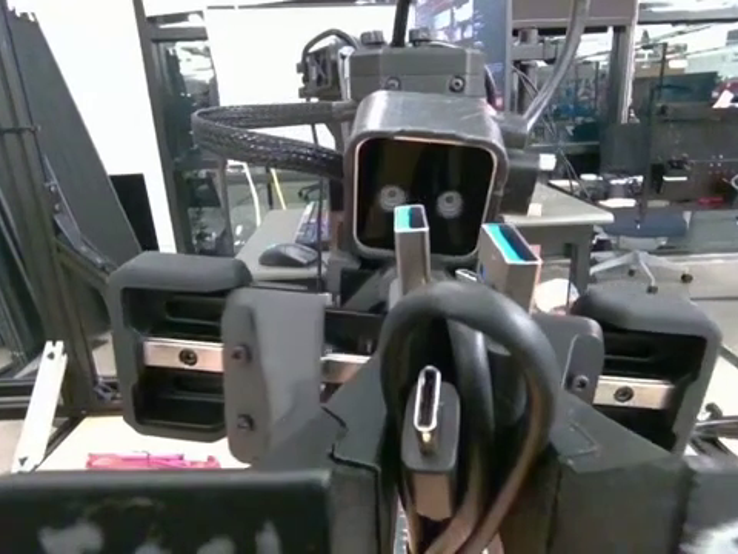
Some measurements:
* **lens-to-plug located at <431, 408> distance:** 0.08 metres
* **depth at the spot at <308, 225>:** 1.18 metres
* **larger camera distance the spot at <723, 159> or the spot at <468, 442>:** The spot at <723, 159>
